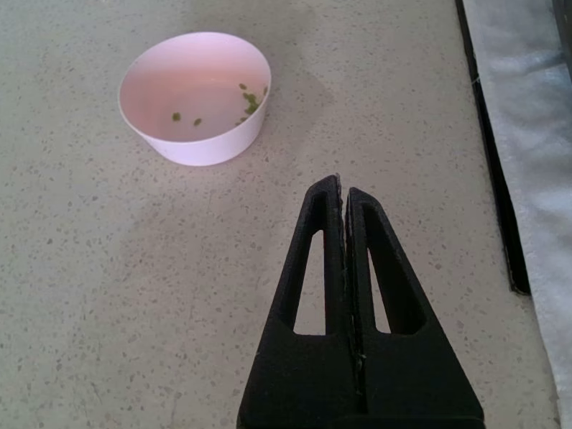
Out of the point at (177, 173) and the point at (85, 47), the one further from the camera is the point at (85, 47).
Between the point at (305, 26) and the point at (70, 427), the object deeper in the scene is the point at (305, 26).
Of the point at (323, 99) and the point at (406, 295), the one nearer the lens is the point at (406, 295).
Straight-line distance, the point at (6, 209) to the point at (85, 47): 185mm.
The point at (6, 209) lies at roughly 362mm from the camera.
